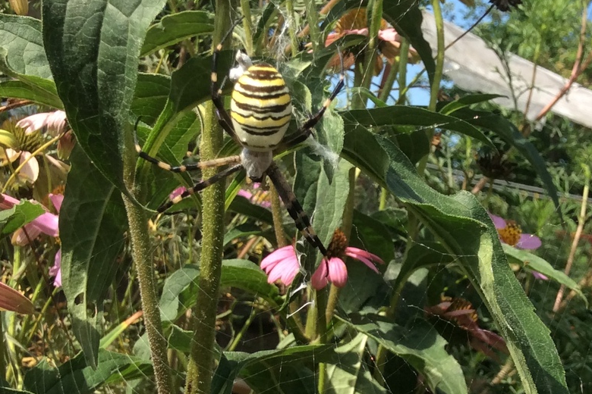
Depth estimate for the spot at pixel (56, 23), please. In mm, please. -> 225 millimeters
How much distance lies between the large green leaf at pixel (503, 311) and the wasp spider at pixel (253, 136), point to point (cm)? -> 6 centimeters
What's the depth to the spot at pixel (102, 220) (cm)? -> 29 centimeters
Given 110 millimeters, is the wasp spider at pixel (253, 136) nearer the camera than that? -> no
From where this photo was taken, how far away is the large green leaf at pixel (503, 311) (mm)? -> 241 millimeters
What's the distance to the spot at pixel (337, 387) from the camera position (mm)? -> 361 millimeters
